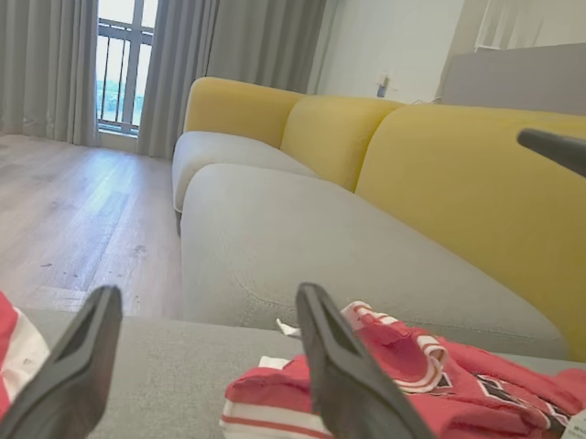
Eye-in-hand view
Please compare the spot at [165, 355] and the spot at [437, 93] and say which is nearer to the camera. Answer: spot at [165, 355]
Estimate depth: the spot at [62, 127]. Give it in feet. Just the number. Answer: 10.8
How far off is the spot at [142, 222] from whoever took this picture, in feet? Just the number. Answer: 6.1
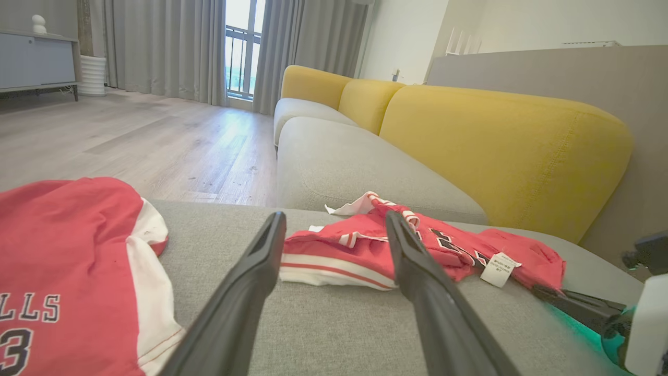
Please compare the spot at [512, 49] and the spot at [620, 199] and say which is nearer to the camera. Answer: spot at [620, 199]
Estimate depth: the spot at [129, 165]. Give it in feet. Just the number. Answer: 4.0
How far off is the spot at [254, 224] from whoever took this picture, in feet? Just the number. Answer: 1.1
